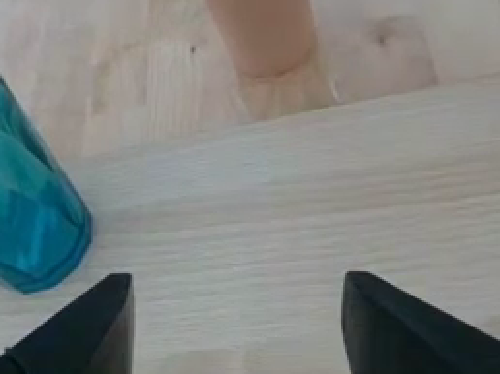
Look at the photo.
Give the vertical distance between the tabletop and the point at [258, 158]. It's 0.0 centimeters up.
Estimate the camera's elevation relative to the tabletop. The camera is at 25.7 centimeters.
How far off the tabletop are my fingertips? The drop is 15.8 centimeters.
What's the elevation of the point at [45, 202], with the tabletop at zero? Its height is 5.0 centimeters.
